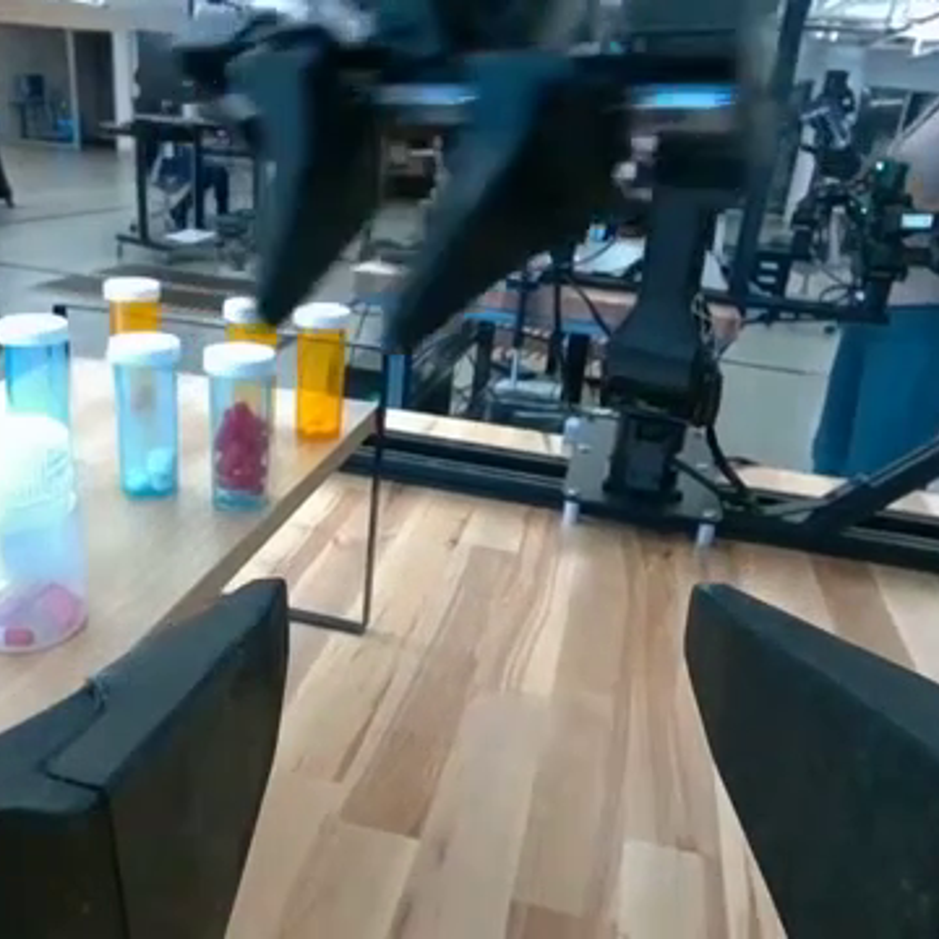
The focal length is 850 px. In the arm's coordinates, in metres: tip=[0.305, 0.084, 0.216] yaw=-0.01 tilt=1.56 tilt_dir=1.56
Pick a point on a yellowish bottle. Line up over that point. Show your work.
Yellowish bottle: pixel (327, 342)
Going straight down, the gripper lands: below the picture
Error right in the picture ≈ -0.058 m
Error up in the picture ≈ 0.298 m
Picture right, in the arm's axes = (cos(yaw), sin(yaw)) = (cos(-0.01), sin(-0.01)) = (1.000, -0.010)
Picture up, in the arm's axes = (-sin(yaw), cos(yaw)) = (0.010, 1.000)
Move = error right × picture right + error up × picture up = -0.058 × (1.000, -0.010) + 0.298 × (0.010, 1.000) = (-0.055, 0.299) m
Goal = tip + move = (0.305, 0.084) + (-0.055, 0.299) = (0.250, 0.383) m
Length of the move = √((-0.055)² + 0.299²) = 0.304 m
Already lined up (within 0.02 m)? 0.304 ≥ 0.02, so no
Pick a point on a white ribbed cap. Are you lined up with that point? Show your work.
White ribbed cap: pixel (147, 350)
Going straight down, the gripper lands: below the picture
Error right in the picture ≈ -0.117 m
Error up in the picture ≈ 0.219 m
Picture right, in the arm's axes = (cos(yaw), sin(yaw)) = (cos(-0.01), sin(-0.01)) = (1.000, -0.010)
Picture up, in the arm's axes = (-sin(yaw), cos(yaw)) = (0.010, 1.000)
Move = error right × picture right + error up × picture up = -0.117 × (1.000, -0.010) + 0.219 × (0.010, 1.000) = (-0.115, 0.220) m
Goal = tip + move = (0.305, 0.084) + (-0.115, 0.220) = (0.190, 0.304) m
Length of the move = √((-0.115)² + 0.220²) = 0.248 m
Lined up (within 0.02 m)? 0.248 ≥ 0.02, so no
